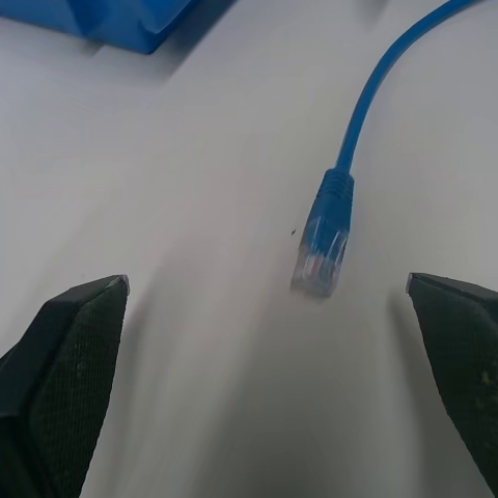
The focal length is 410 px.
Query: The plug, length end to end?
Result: about 0.042 metres
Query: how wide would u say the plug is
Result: about 0.013 metres
